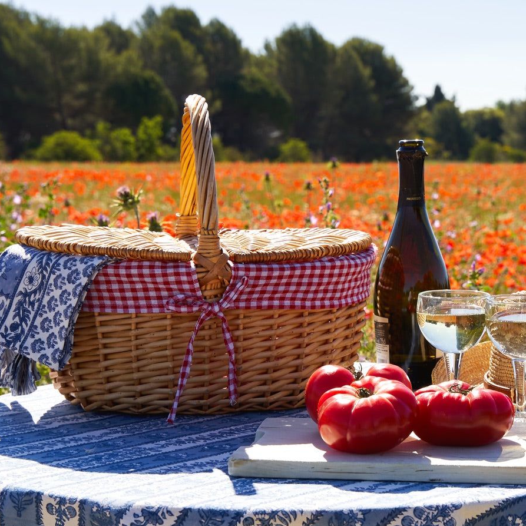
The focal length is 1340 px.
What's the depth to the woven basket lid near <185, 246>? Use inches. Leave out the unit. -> 60.4
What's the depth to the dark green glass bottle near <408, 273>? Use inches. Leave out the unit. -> 64.4
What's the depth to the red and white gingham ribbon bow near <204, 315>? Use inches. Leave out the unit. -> 58.6
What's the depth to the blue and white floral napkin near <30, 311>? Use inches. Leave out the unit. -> 60.4
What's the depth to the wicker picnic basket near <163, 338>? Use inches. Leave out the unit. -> 59.6
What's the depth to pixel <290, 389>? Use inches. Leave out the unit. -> 61.3
